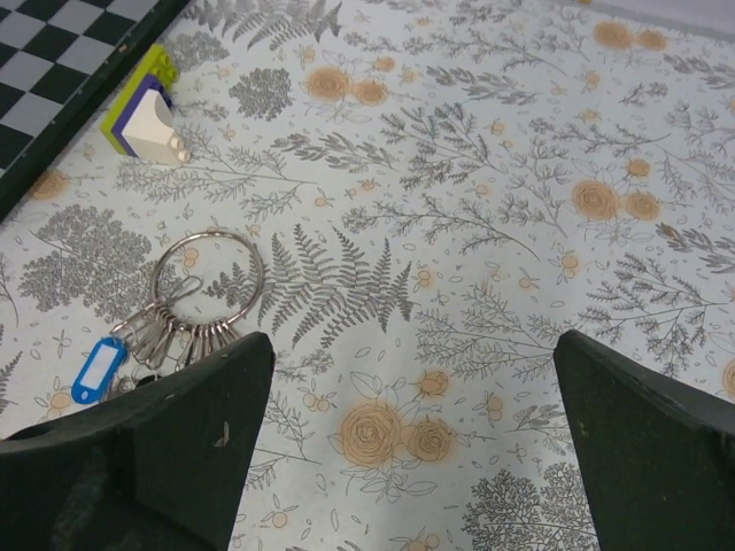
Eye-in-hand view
Pixel (308, 351) sits 363 mm from the camera.
The distance from the camera to the keys located at (99, 369) comes out to 362 mm.
By my estimate, pixel (623, 471) is 97 mm from the camera.
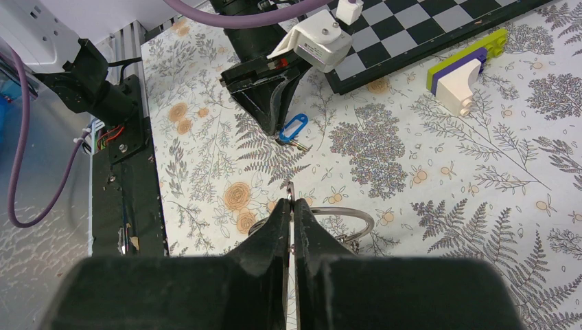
Pixel (143, 69) sits 606 mm from the camera.
The distance from the camera to pixel (508, 257) comes out to 269 mm.
By my estimate, pixel (238, 231) is 370 mm from the camera.
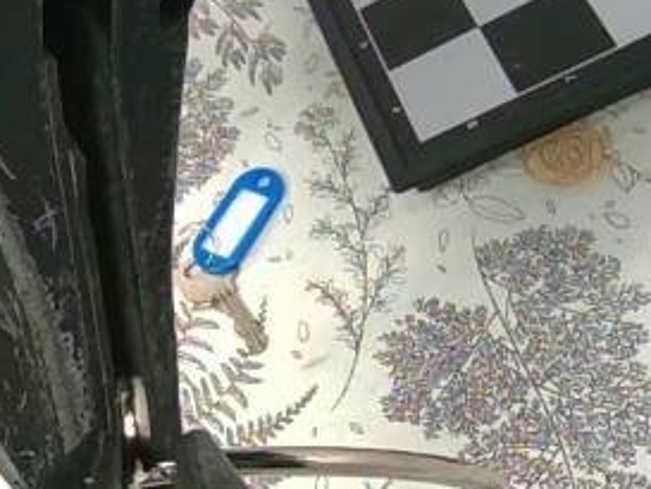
The blue key located at (232, 218) sits 411 mm from the camera.
The distance from the camera to pixel (110, 289) comes out to 151 mm.
By my estimate, pixel (454, 63) is 391 mm from the camera.
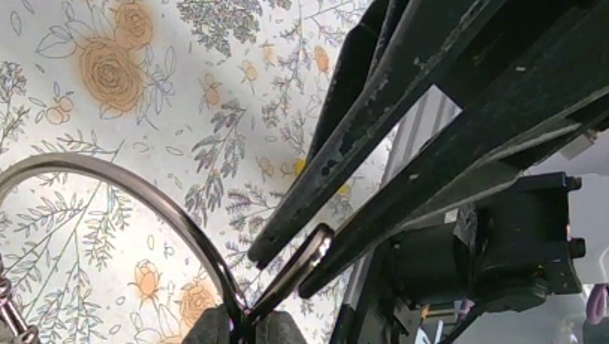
Pixel (14, 66) sits 317 mm from the camera.
The distance from the camera to pixel (93, 132) comes out to 344 mm.
By my estimate, pixel (150, 109) is 380 mm from the camera.
